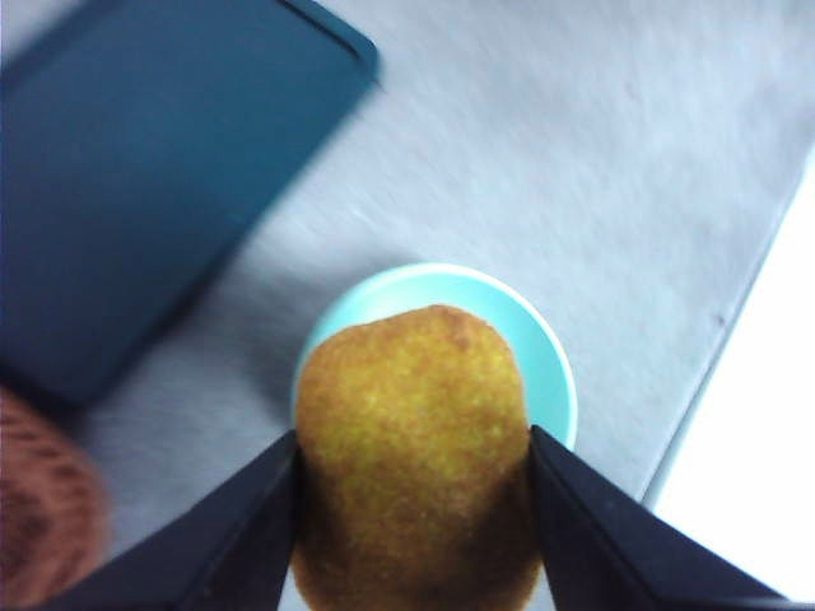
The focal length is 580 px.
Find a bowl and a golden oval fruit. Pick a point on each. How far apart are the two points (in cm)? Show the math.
Bowl: pixel (395, 292), depth ~ 26.8 cm
Golden oval fruit: pixel (414, 429), depth ~ 10.7 cm
Difference across the image ~ 3.1 cm
Depth difference = 26.8 - 10.7 = 16.1 cm
Total distance = sqrt(difference across the image**2 + depth difference**2) = sqrt(3.1**2 + 16.1**2) = 16.4 cm
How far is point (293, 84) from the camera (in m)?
0.33
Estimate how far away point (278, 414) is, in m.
0.28
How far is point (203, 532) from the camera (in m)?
0.08
